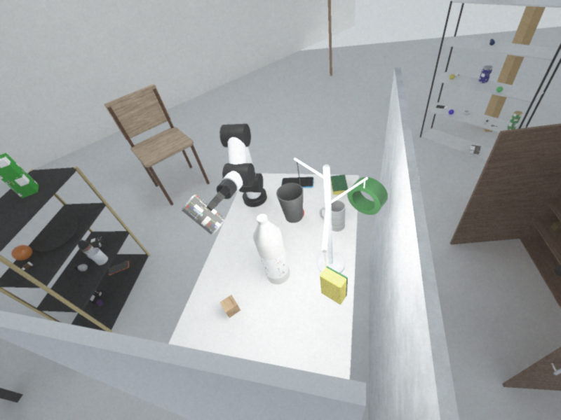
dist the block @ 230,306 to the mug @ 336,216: 0.502 m
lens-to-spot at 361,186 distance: 0.836 m
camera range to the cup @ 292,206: 0.833 m
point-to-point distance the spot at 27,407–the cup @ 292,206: 1.930 m
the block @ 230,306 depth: 0.944 m
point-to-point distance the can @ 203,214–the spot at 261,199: 0.479 m
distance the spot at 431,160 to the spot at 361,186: 1.966 m
